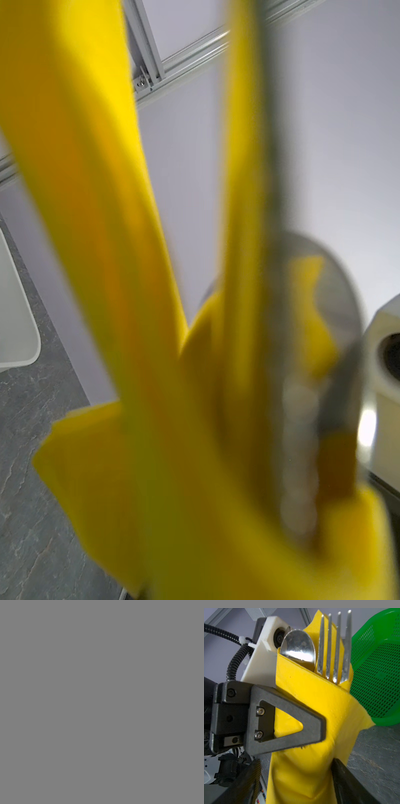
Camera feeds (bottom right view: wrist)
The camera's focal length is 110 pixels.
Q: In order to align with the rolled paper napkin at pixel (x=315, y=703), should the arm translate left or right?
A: right
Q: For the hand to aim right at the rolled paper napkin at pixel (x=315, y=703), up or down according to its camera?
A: up
